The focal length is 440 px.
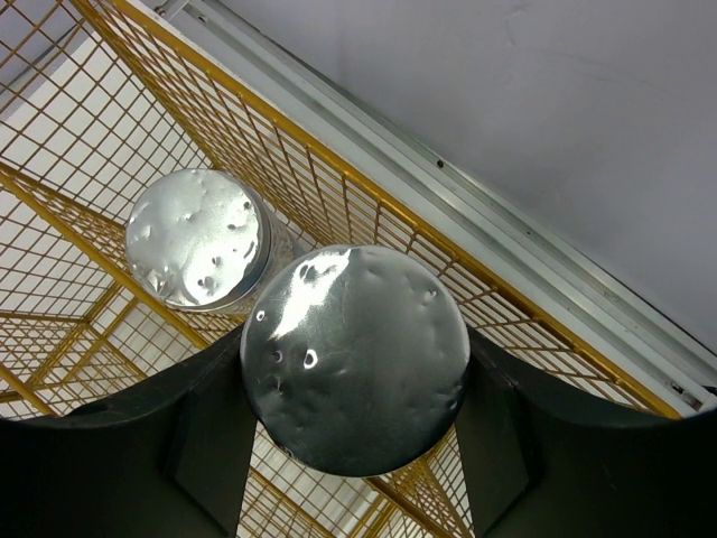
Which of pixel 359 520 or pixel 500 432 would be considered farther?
pixel 359 520

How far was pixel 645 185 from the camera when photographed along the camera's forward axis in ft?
0.88

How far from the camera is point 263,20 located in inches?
16.02

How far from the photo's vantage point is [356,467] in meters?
0.10

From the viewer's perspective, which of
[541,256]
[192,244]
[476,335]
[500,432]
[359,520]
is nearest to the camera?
[500,432]

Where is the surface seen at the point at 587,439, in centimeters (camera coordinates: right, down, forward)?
(2.9, 2.2, 5.4)

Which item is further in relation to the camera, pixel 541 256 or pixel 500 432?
pixel 541 256

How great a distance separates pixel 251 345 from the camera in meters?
0.11

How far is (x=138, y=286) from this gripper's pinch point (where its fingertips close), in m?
0.08

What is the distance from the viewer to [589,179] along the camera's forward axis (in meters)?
0.30

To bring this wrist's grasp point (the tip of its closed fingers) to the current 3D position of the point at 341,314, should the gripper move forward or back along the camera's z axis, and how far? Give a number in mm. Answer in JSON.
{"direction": "back", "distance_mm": 45}

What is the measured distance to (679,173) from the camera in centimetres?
24.5

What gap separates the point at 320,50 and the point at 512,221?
0.23m

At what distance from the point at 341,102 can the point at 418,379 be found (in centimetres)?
35.9

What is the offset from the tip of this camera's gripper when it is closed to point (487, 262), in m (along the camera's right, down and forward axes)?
(0.113, -0.025, 0.225)

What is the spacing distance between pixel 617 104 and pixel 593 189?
8.5 centimetres

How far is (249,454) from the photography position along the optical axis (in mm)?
127

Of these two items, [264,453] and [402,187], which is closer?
[264,453]

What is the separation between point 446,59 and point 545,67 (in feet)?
0.23

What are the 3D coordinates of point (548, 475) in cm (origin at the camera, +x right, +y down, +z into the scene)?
(2.9, 3.2, 6.6)

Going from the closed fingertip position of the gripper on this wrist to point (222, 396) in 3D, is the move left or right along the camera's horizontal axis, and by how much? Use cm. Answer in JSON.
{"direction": "left", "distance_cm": 3.1}

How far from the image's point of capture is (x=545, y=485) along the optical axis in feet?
0.22

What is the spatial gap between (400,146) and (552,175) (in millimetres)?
139

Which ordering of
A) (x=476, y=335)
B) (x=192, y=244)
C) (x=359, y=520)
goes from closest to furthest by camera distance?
1. (x=476, y=335)
2. (x=192, y=244)
3. (x=359, y=520)

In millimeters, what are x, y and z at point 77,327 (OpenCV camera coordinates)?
(-203, 44, 321)

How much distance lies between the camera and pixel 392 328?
0.10m
